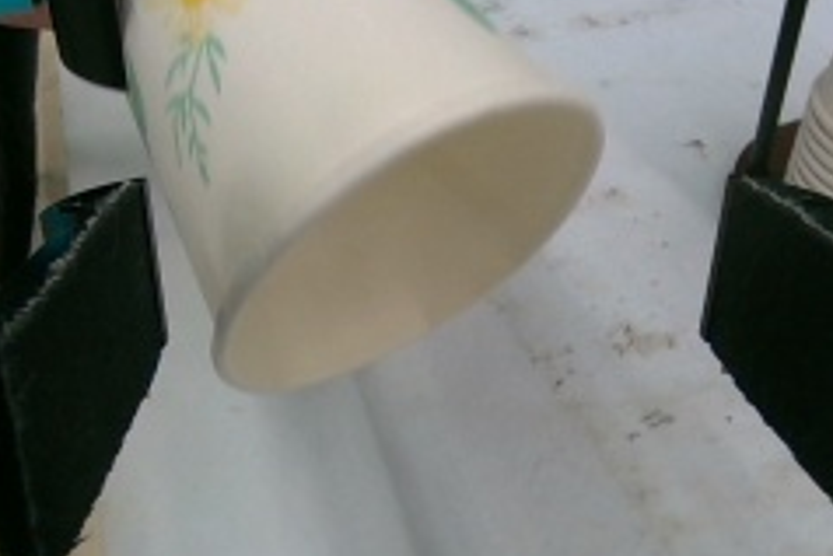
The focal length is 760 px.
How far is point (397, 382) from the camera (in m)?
0.246
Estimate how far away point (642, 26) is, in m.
0.401
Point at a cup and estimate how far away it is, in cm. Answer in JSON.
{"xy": [334, 92], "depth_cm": 9.5}
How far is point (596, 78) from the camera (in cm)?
36.9
